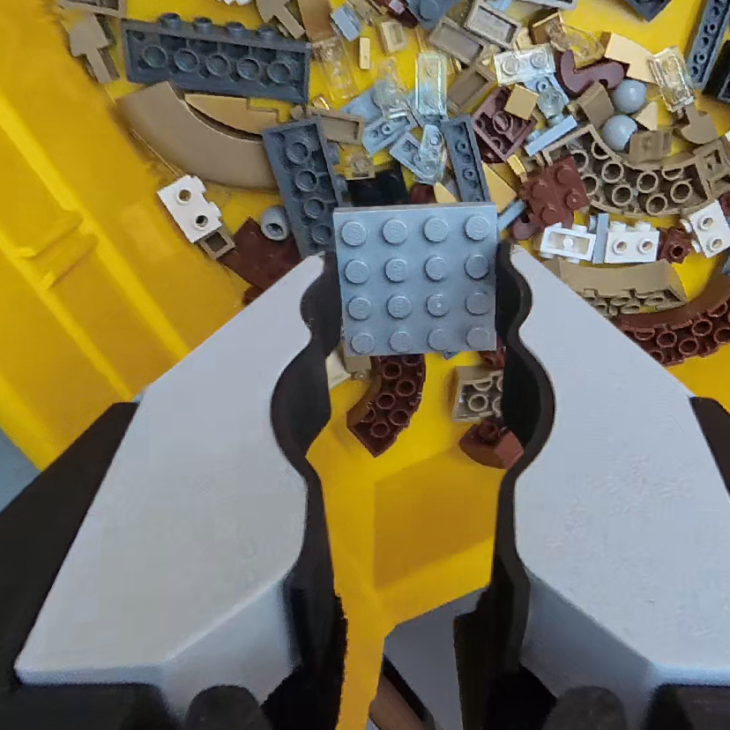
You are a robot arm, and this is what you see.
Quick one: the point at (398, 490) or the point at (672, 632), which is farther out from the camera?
the point at (398, 490)
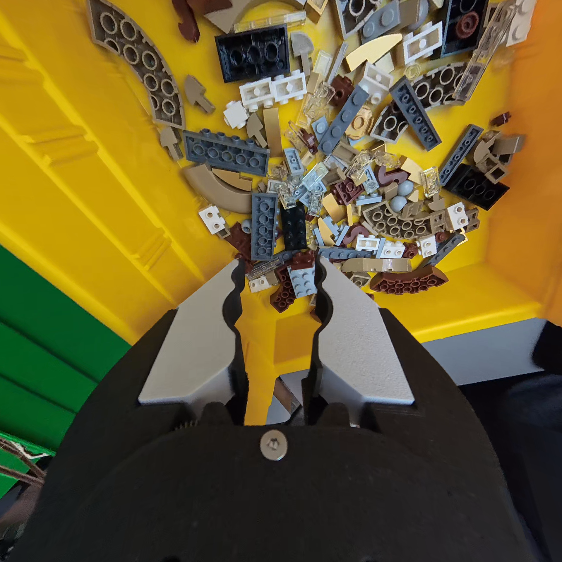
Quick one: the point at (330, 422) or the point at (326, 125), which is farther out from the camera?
the point at (326, 125)
